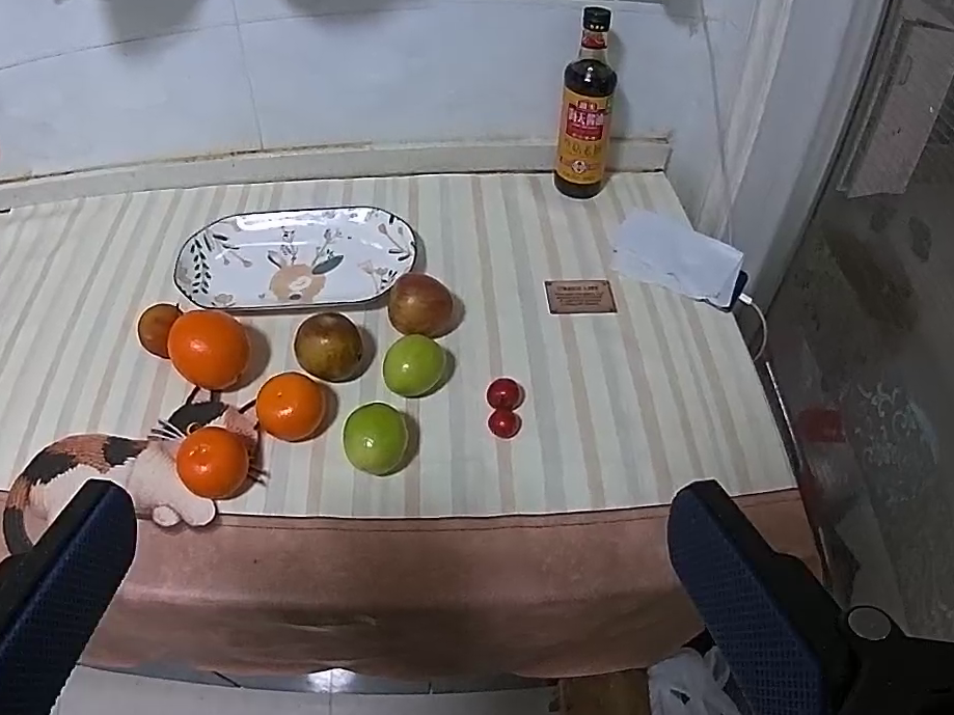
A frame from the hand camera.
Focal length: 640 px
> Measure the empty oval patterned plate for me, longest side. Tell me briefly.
That's around 0.282 metres.
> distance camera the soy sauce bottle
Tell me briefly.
Somewhere near 0.693 metres.
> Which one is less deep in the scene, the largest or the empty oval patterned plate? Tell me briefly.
That would be the largest.
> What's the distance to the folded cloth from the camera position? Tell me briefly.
Roughly 0.683 metres.
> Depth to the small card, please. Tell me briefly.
It's about 0.673 metres away.
